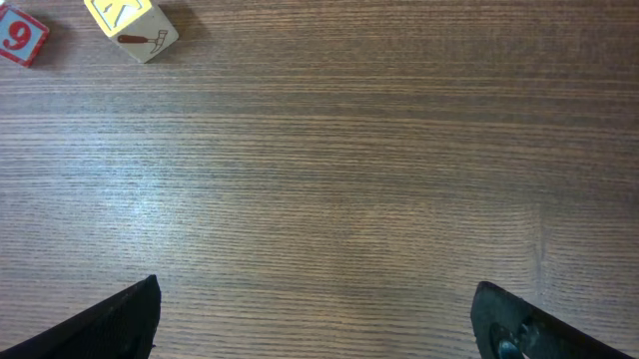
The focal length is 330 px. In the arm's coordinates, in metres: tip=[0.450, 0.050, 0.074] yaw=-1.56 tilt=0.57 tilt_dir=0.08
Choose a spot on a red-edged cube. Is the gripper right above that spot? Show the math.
Red-edged cube: at (23, 31)
Where the gripper would land: (323, 263)
Error right in the image ≈ -0.182 m
Error up in the image ≈ 0.136 m
Image right, in the arm's axes = (cos(yaw), sin(yaw)) = (cos(-1.56), sin(-1.56)) = (0.011, -1.000)
Image up, in the arm's axes = (-sin(yaw), cos(yaw)) = (1.000, 0.011)
Move = error right × image right + error up × image up = -0.182 × (0.011, -1.000) + 0.136 × (1.000, 0.011) = (0.134, 0.183) m
Target = tip + move = (0.450, 0.050) + (0.134, 0.183) = (0.584, 0.233) m
Distance to move = √(0.134² + 0.183²) = 0.227 m
Lined up (within 0.02 m)? 0.227 ≥ 0.02, so no
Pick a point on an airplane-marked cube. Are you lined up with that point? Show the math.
Airplane-marked cube: at (132, 20)
Where the gripper would land: (323, 263)
Error right in the image ≈ -0.103 m
Error up in the image ≈ 0.129 m
Image right, in the arm's axes = (cos(yaw), sin(yaw)) = (cos(-1.56), sin(-1.56)) = (0.011, -1.000)
Image up, in the arm's axes = (-sin(yaw), cos(yaw)) = (1.000, 0.011)
Move = error right × image right + error up × image up = -0.103 × (0.011, -1.000) + 0.129 × (1.000, 0.011) = (0.128, 0.104) m
Target = tip + move = (0.450, 0.050) + (0.128, 0.104) = (0.578, 0.154) m
Distance to move = √(0.128² + 0.104²) = 0.165 m
Lined up (within 0.02 m)? 0.165 ≥ 0.02, so no
